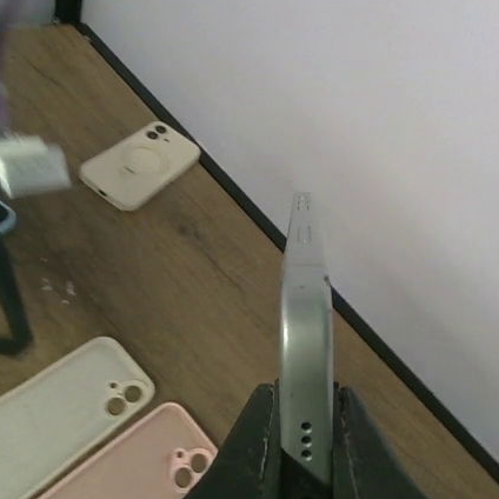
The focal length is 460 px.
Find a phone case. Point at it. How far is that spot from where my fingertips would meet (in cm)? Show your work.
Where the fingertips would meet: pixel (317, 414), depth ~ 9.5 cm
Phone case: pixel (14, 445), depth ~ 34.6 cm
Ahead = object depth - fingertip depth = 34.6 - 9.5 = 25.1 cm
Right of the fingertips ~ -22.6 cm
Down from the fingertips ~ 11.6 cm
Straight-line distance = sqrt(ahead**2 + right**2 + down**2) = sqrt(25.1**2 + (-22.6)**2 + 11.6**2) = 35.7 cm
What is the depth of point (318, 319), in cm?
7.6
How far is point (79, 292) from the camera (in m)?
0.442
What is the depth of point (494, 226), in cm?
45.6
